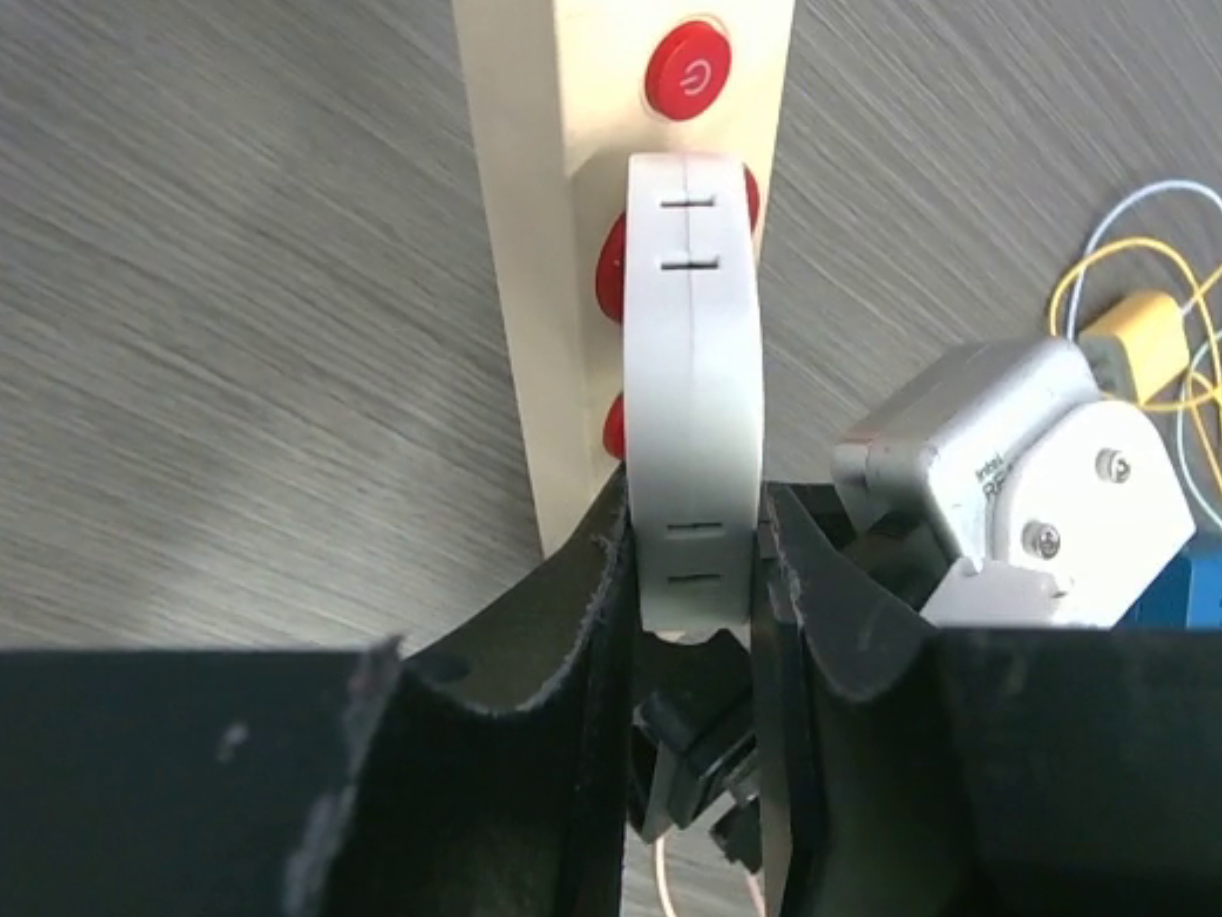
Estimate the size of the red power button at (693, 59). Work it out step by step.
Actual span ≈ 1.5 cm
Edges: (665, 116), (710, 26)
Apparent span = √((710 - 665)² + (116 - 26)²) = 101 px
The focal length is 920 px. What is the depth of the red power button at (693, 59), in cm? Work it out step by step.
Distance from the camera = focal length × actual span / apparent span = 920 × 1.5 / 101 = 13.7 cm
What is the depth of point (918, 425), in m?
0.139
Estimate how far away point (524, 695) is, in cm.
6.6
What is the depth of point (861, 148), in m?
0.358
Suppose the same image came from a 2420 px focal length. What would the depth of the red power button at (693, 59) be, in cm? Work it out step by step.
Distance from the camera = focal length × actual span / apparent span = 2420 × 1.5 / 101 = 35.9 cm
